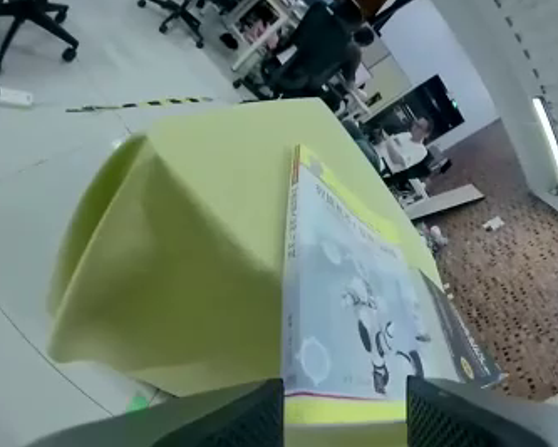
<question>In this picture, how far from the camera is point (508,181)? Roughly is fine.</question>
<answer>3.7 m</answer>
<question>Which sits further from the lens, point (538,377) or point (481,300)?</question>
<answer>point (481,300)</answer>
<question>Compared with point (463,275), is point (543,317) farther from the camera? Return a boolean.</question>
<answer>false</answer>
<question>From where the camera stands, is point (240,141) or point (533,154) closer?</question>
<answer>point (240,141)</answer>
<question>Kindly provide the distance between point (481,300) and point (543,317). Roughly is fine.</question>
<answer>0.8 m</answer>
